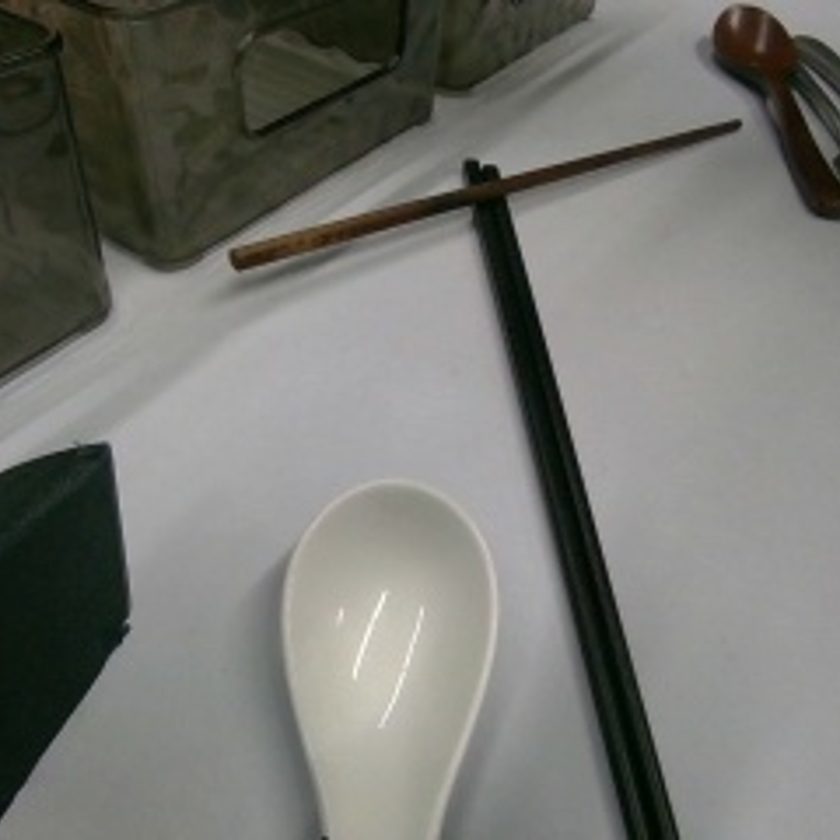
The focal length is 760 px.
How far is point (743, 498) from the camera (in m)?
0.197
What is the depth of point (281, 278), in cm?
23.8
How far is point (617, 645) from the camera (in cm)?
16.1
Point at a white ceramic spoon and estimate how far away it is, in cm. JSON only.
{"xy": [386, 631], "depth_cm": 14.8}
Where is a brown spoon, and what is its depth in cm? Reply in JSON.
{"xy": [782, 89], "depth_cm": 35.5}
